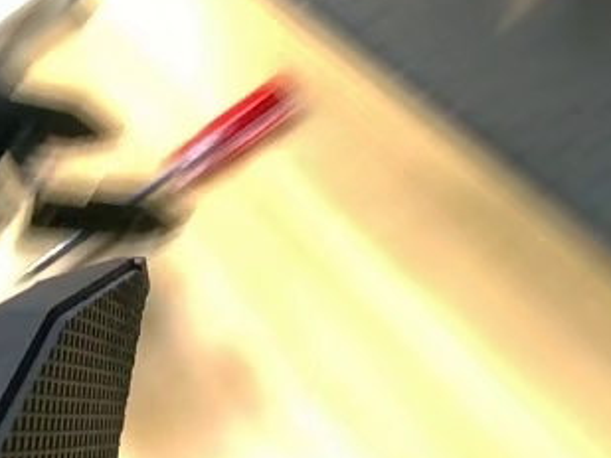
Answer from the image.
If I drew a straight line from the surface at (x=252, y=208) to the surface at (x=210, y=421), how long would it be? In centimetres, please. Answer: 12.1 centimetres
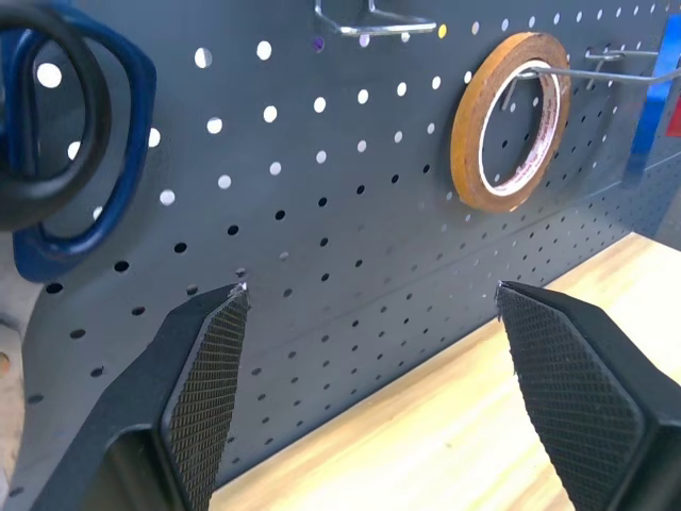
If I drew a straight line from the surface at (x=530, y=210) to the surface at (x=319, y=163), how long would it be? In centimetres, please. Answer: 21.7 centimetres
